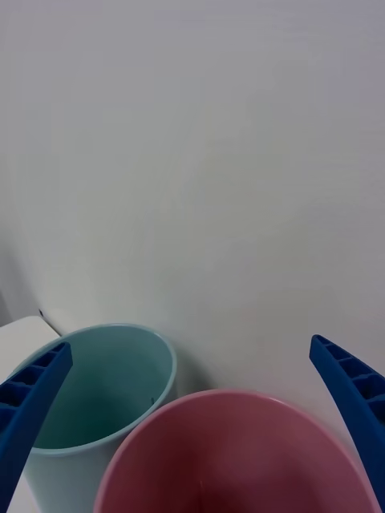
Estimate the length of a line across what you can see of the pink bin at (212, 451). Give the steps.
Physical size ≈ 15.3 cm
Opposite edges: (117, 451), (346, 451)
Size in pixels = 346 - 117 = 229 px
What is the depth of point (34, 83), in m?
0.437
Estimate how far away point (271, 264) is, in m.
0.236
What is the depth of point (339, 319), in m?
0.209
